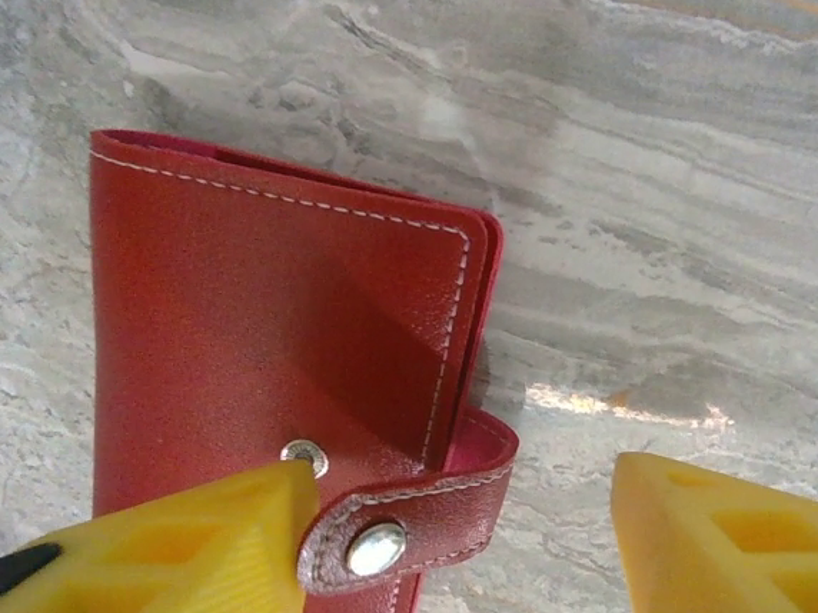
fingers to the red card holder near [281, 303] forward along the gripper's pointing direction: 15 millimetres
Wrist image vertical direction from the gripper's centerline for the red card holder: Up
the red card holder L/R of the gripper: Left
